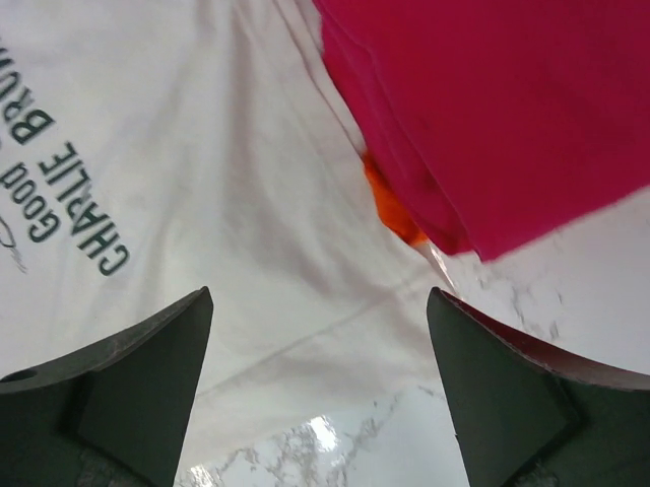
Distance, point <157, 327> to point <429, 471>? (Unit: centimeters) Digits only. 24.1
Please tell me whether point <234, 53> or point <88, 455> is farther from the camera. point <234, 53>
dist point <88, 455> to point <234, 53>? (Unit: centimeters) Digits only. 25.2
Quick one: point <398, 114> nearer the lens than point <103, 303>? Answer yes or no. yes
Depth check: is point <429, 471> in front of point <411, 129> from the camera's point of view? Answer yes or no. no
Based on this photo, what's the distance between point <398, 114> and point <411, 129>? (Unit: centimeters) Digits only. 1.0
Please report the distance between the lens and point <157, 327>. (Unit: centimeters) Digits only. 10.6
